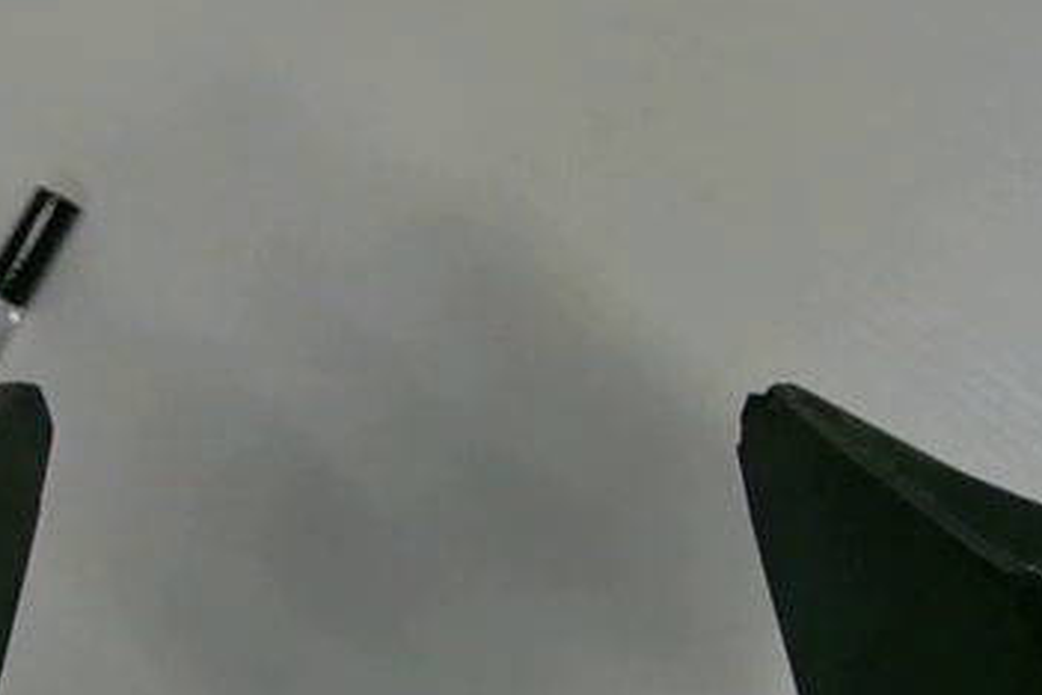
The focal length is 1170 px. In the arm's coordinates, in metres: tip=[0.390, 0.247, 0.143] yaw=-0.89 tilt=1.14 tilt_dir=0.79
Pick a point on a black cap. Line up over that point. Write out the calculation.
Black cap: pixel (25, 256)
Going straight down, the gripper lands at: (538, 484)
Error right in the image ≈ -0.144 m
Error up in the image ≈ 0.067 m
Image right, in the arm's axes = (cos(yaw), sin(yaw)) = (cos(-0.89), sin(-0.89)) = (0.629, -0.777)
Image up, in the arm's axes = (-sin(yaw), cos(yaw)) = (0.777, 0.629)
Move = error right * image right + error up * image up = -0.144 * (0.629, -0.777) + 0.067 * (0.777, 0.629) = (-0.039, 0.154) m
Goal = tip + move = (0.390, 0.247) + (-0.039, 0.154) = (0.351, 0.401) m
Distance to move = sqrt((-0.039)^2 + 0.154^2) = 0.159 m
Lined up before moving (within 0.02 m)? 0.159 >= 0.02, so no
